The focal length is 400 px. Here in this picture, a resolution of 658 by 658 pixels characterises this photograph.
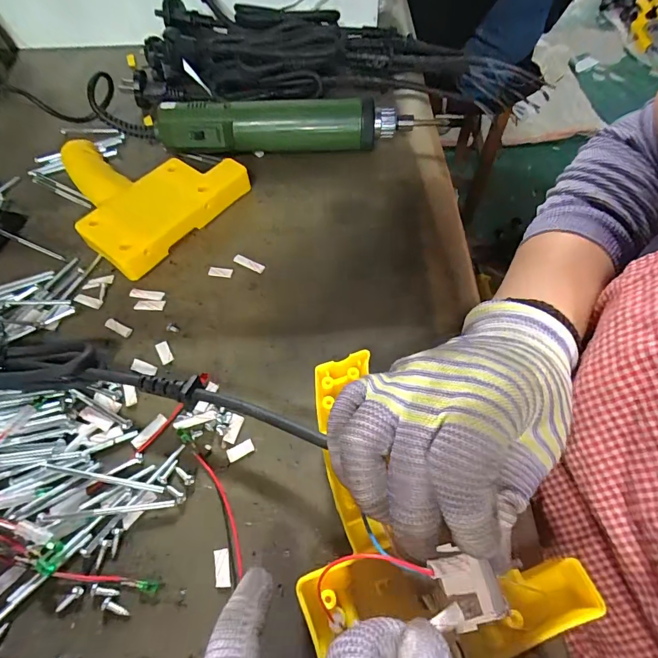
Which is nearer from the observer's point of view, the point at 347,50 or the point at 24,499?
the point at 24,499

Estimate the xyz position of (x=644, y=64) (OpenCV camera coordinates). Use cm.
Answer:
(141.0, -118.0, 178.6)

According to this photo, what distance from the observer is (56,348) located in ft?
0.85

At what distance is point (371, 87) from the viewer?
0.40 m

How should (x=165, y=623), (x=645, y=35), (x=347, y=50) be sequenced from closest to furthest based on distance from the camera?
(x=165, y=623) < (x=347, y=50) < (x=645, y=35)

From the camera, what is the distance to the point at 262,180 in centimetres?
35.1

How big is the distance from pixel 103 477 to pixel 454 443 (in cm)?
19.5

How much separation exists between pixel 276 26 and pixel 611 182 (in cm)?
32.0

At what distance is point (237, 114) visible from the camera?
1.093 feet

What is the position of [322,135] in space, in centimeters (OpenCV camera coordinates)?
(-0.5, -16.8, 34.7)

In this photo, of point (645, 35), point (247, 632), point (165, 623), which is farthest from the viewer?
point (645, 35)

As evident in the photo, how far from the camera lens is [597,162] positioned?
283 millimetres

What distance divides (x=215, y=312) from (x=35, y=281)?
0.14 meters

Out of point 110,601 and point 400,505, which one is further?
point 110,601

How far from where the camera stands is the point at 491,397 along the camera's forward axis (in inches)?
6.13

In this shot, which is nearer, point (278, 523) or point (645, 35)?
point (278, 523)

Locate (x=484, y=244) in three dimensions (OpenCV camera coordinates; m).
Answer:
(0.444, -0.242, 1.143)

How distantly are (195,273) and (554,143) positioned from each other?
1560 millimetres

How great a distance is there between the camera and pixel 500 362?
0.17 meters

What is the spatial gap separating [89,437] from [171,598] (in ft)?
0.34

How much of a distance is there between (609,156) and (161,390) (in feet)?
1.11

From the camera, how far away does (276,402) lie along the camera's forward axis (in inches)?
9.99

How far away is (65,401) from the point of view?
9.89 inches
